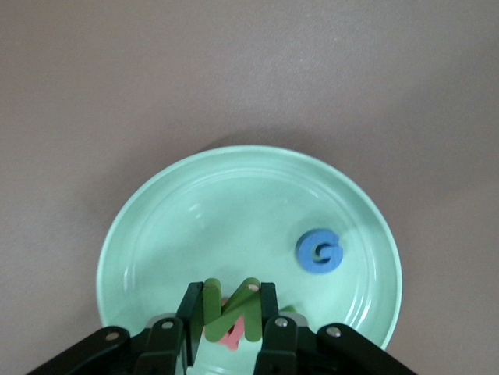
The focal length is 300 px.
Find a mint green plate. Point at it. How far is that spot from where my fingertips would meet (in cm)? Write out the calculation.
Where the fingertips would meet: pixel (231, 298), depth ≈ 16.4 cm
Mint green plate: pixel (224, 215), depth ≈ 20.9 cm
Ahead = object depth − fingertip depth = 20.9 − 16.4 = 4.5 cm
Right of the fingertips ≈ -0.8 cm
Down from the fingertips ≈ -4.2 cm
Distance = √(ahead² + right² + down²) = √(4.5² + (-0.8)² + (-4.2)²) = 6.2 cm
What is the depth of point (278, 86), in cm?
19.4
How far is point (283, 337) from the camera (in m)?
0.108
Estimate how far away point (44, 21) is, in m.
0.186
